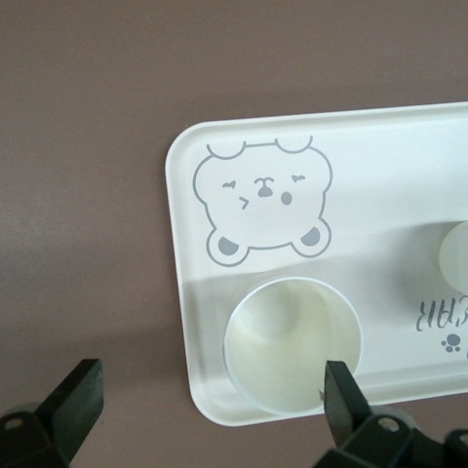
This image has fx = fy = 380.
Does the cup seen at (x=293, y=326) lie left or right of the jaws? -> right
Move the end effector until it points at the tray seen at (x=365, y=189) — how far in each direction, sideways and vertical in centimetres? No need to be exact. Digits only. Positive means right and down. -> (11, -9)
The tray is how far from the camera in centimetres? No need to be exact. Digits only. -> 29
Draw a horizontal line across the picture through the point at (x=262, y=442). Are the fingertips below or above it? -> above
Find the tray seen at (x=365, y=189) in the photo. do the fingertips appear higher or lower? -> lower
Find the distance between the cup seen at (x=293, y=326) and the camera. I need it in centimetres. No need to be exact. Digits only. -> 29
